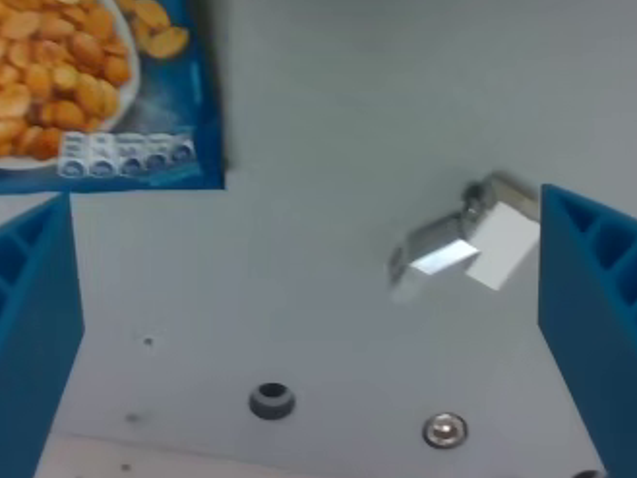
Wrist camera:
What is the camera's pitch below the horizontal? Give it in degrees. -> about 61°
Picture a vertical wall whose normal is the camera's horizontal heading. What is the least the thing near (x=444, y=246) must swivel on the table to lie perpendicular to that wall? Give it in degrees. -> about 52°
